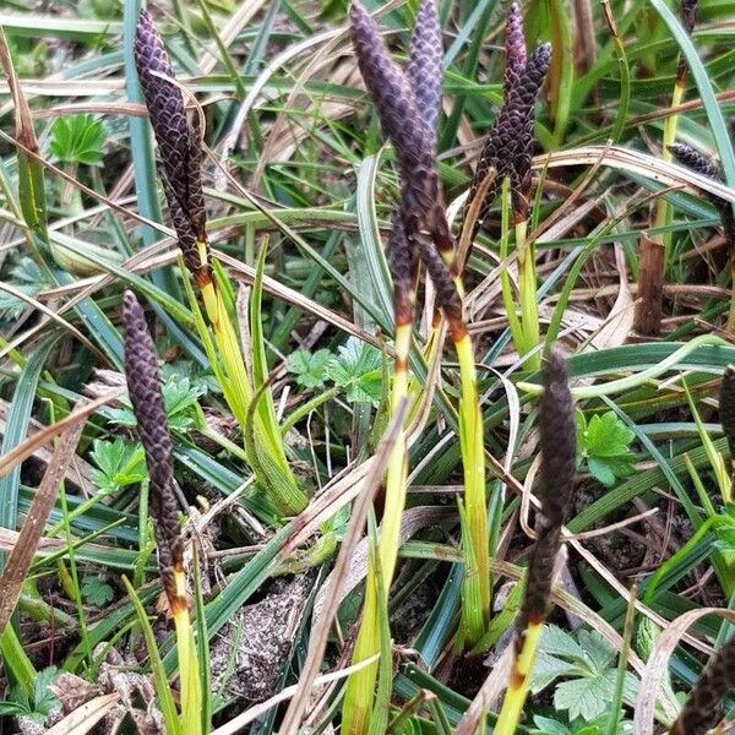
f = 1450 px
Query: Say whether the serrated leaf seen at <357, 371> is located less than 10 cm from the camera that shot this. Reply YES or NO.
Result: NO
